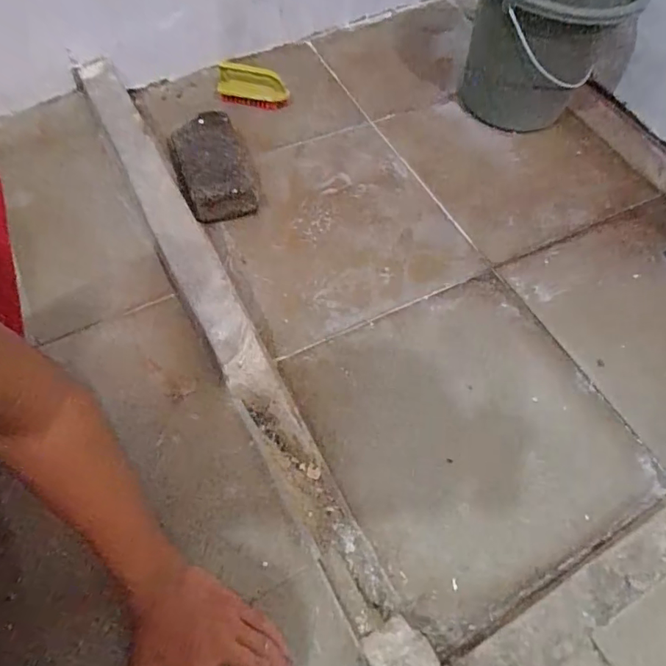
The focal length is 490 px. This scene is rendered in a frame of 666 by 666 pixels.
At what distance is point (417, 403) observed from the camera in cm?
67.1

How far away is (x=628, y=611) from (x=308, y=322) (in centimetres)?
50.3

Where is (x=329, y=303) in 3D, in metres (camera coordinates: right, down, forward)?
(-0.005, -0.045, 0.736)

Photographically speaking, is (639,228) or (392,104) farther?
(392,104)

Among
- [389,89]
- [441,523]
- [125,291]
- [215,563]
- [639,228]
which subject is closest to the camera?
[215,563]

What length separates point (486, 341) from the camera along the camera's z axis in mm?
721

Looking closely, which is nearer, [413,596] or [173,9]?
[413,596]

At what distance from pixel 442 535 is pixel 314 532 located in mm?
155

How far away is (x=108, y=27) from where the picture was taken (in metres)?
0.91

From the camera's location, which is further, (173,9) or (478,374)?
(173,9)

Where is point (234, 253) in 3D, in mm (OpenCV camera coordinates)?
(-154, -123, 765)

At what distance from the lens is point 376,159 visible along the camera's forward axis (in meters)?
0.89

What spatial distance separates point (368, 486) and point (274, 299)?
30.2cm

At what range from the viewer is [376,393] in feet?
2.21

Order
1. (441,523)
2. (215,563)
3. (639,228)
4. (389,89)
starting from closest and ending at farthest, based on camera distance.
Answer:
(215,563), (441,523), (639,228), (389,89)

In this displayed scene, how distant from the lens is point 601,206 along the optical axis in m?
0.86

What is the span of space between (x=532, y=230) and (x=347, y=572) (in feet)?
2.00

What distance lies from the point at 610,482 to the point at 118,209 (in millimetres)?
803

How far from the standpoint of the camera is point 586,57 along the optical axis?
33.00 inches

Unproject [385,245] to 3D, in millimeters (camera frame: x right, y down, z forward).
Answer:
(85, -141, 794)

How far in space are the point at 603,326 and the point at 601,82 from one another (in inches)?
18.66

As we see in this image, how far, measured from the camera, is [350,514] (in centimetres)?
58.7

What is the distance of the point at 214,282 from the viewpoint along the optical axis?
2.102 feet
